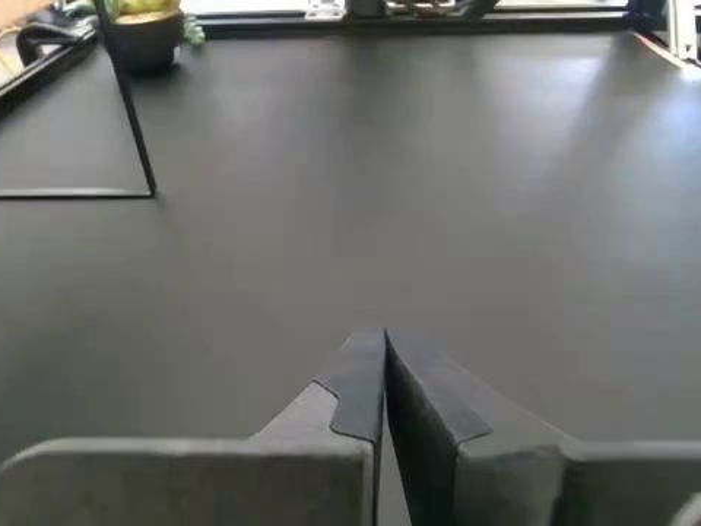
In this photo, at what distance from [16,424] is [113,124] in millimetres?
309

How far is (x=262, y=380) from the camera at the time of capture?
0.717 ft

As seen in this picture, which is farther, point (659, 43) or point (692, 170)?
point (659, 43)

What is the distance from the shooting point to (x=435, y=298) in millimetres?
259

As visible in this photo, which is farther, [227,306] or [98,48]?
[98,48]

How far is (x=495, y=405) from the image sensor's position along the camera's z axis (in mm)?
67

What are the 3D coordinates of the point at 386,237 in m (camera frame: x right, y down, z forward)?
(0.022, -0.016, 0.300)

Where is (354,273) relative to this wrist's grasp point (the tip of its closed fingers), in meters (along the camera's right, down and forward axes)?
(-0.004, -0.014, 0.165)

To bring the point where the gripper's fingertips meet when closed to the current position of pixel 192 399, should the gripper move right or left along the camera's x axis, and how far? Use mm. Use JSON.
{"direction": "left", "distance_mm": 78}

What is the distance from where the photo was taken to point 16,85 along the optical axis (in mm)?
476

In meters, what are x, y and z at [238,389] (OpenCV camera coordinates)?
(-0.052, 0.058, 0.215)

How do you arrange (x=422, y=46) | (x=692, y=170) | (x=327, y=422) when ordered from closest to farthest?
(x=327, y=422)
(x=692, y=170)
(x=422, y=46)

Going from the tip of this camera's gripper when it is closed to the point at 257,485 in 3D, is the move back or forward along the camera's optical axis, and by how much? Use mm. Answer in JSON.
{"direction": "back", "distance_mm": 75}

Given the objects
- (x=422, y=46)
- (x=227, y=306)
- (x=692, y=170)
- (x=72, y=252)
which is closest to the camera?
(x=227, y=306)

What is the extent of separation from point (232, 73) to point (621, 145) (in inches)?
15.42

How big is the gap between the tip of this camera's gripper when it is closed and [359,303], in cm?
14.7

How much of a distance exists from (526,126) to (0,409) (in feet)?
1.383

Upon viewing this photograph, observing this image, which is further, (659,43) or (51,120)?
(659,43)

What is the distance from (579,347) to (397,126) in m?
0.257

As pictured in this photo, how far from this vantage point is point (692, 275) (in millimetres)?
275

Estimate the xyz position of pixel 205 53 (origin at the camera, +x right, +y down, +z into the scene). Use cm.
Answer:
(-17.9, -25.7, 57.3)

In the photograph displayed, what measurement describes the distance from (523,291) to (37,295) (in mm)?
273

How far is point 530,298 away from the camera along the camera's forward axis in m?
0.259

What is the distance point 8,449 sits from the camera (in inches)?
7.53

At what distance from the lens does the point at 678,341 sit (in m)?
0.238

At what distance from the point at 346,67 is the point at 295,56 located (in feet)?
0.242

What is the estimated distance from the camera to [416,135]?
1.341 ft
